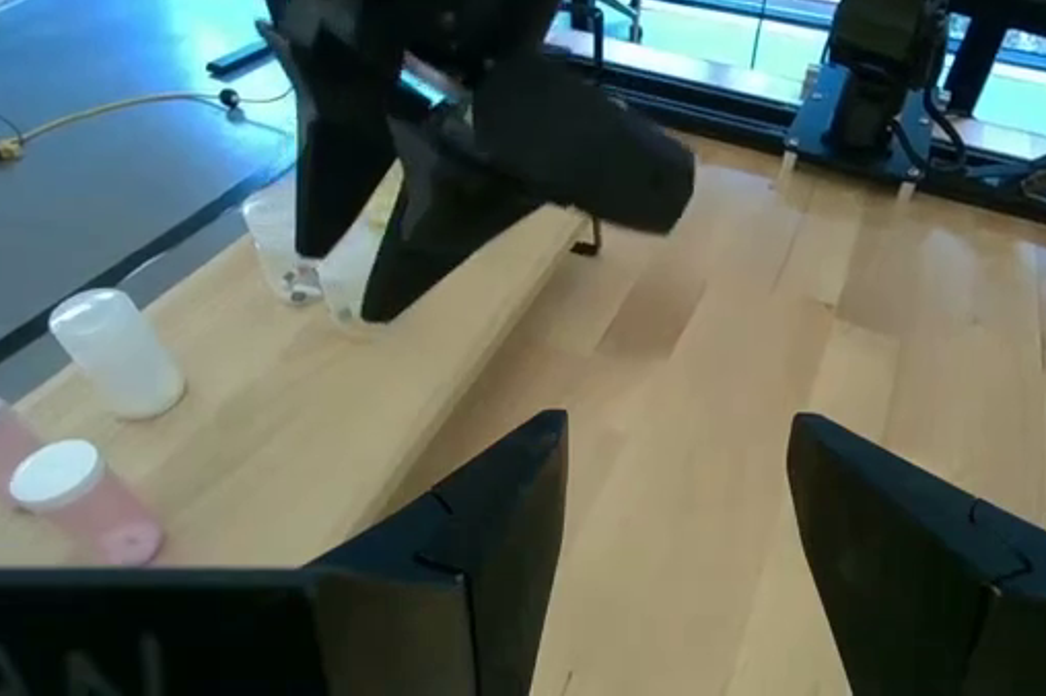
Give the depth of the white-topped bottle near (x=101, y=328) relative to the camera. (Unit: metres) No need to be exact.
Around 0.30 metres.
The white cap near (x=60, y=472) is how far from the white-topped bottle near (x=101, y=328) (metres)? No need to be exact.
They're about 0.08 metres apart.
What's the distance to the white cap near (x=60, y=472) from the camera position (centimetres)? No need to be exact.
24 centimetres or so.
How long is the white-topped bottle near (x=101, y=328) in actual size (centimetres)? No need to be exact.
around 7 centimetres
